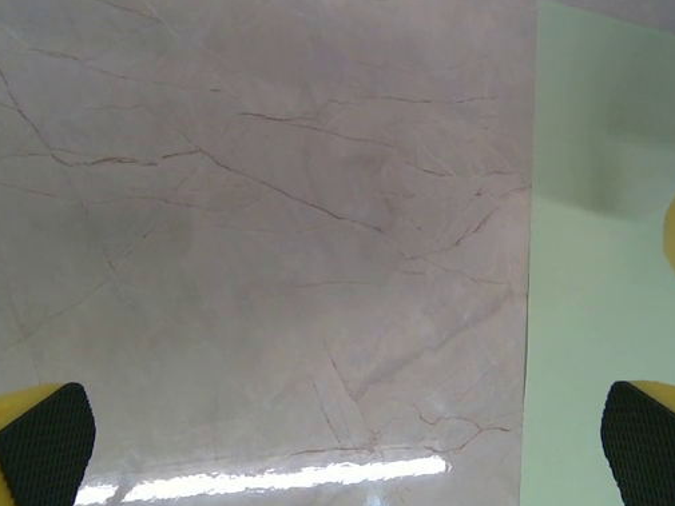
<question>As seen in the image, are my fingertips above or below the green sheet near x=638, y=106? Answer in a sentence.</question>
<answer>The fingertips appear below the green sheet near x=638, y=106 in the image.</answer>
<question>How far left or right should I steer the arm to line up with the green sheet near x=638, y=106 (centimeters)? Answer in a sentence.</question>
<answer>The left/right displacement of the green sheet relative to the tool tip is 11.7 cm right.</answer>
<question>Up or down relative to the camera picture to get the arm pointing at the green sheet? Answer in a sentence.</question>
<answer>For the fingers to point right at the green sheet, the wrist-cam view says move up.</answer>
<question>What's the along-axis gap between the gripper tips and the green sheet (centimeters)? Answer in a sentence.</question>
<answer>The forward offset of the green sheet from the gripper's fingertips along the gripper's pointing direction is 13.5 cm.</answer>
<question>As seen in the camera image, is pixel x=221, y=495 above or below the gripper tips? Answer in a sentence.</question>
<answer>Pixel x=221, y=495 appears below the gripper tips in the camera image.</answer>
